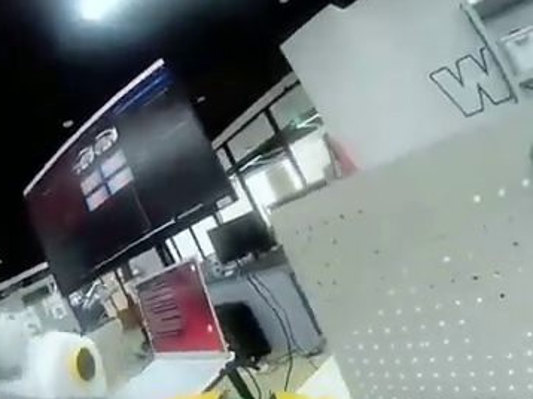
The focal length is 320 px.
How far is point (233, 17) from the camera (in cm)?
205.1
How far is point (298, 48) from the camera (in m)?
2.547
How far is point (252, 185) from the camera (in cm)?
484.7
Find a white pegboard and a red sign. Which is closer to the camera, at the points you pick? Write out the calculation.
White pegboard: at (480, 297), depth ~ 24.6 cm
Red sign: at (179, 311), depth ~ 77.6 cm
Compare the depths: 24.6 < 77.6
Closer to the camera: white pegboard
